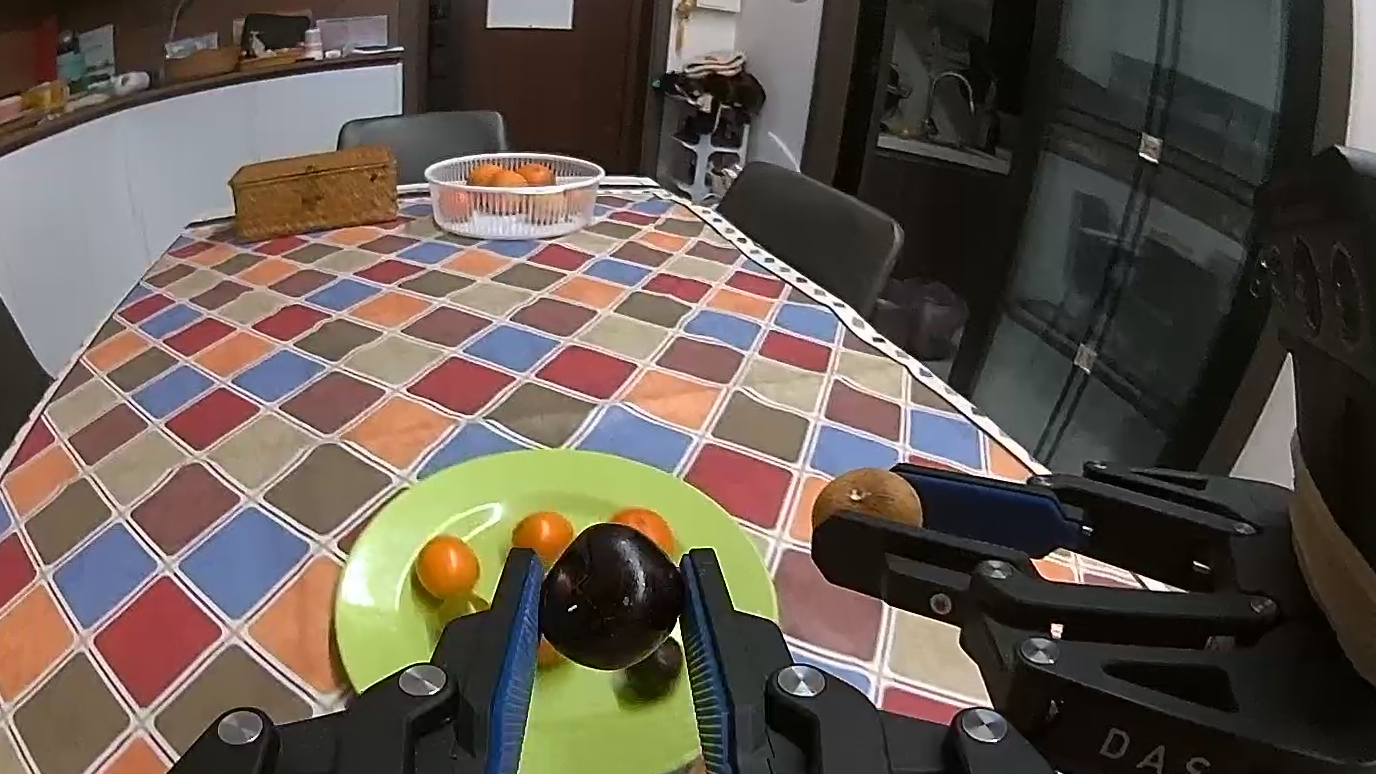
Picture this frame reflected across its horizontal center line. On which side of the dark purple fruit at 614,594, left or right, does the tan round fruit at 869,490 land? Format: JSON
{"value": "right"}
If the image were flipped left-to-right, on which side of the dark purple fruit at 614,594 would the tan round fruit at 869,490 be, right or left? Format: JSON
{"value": "left"}
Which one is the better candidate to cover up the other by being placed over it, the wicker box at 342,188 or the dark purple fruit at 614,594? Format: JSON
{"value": "the wicker box"}
